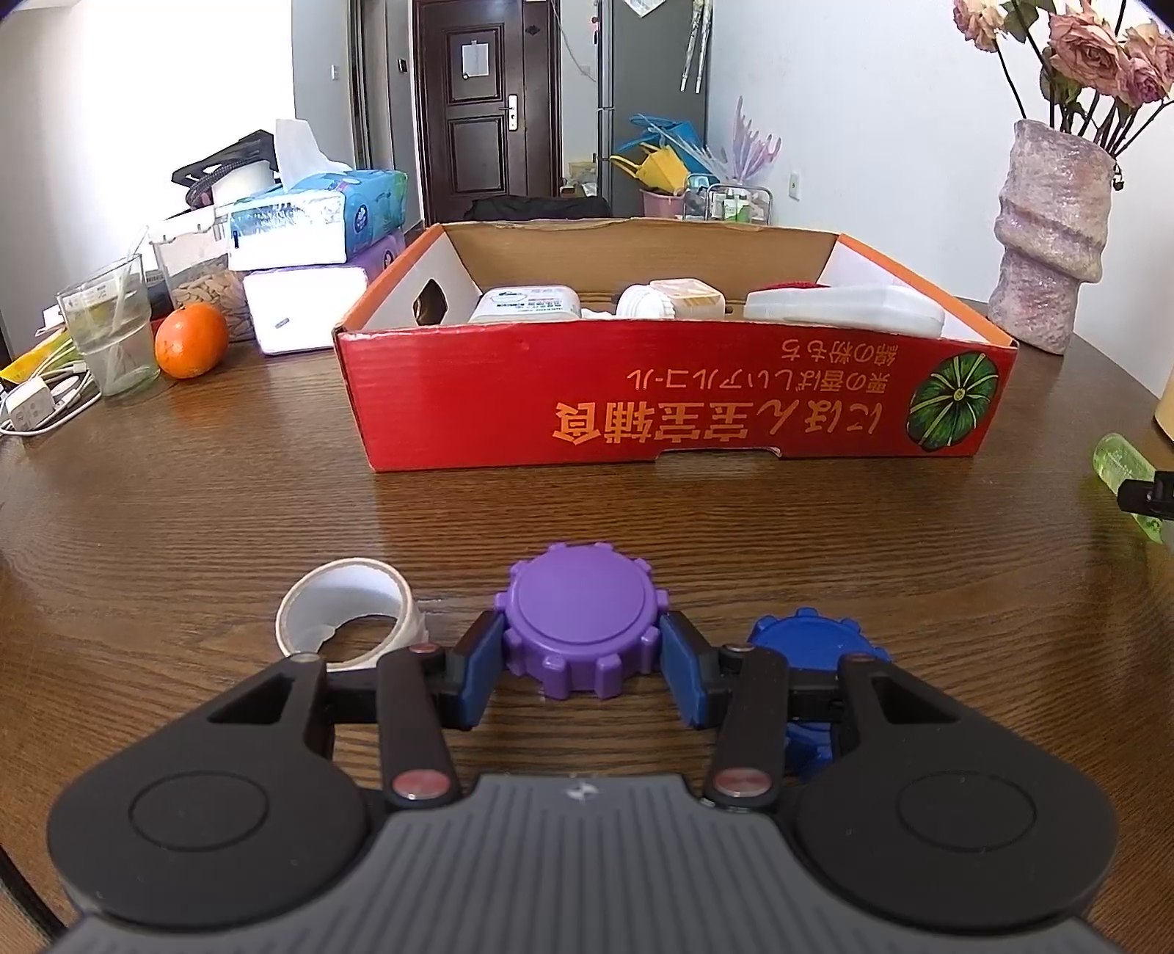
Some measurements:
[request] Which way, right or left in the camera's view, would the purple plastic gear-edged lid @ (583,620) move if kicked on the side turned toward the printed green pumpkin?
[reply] left
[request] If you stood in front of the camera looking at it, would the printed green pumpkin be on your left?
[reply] yes
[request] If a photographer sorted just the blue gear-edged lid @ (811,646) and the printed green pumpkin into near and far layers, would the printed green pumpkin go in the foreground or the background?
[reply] the background
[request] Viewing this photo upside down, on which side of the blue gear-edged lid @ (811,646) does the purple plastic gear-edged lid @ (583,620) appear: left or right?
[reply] right
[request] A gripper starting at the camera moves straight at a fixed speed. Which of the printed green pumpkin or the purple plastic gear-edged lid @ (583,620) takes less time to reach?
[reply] the purple plastic gear-edged lid
